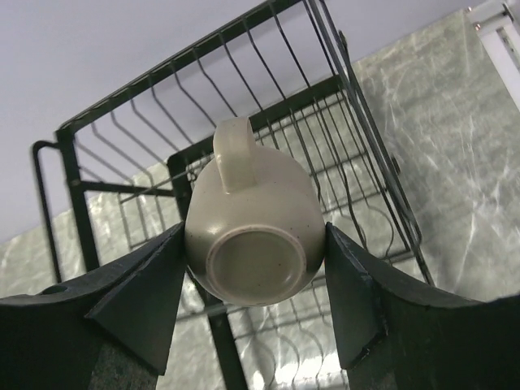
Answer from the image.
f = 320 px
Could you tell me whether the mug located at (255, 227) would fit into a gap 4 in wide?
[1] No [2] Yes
[2] Yes
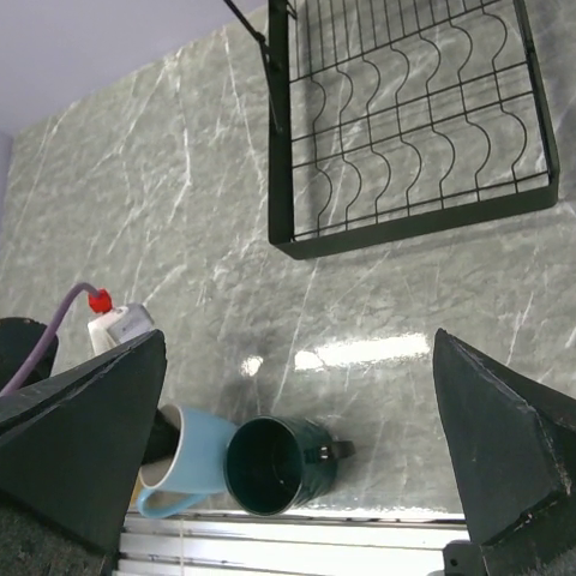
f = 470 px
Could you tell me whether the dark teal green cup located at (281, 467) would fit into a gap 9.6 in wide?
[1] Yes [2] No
[1] Yes
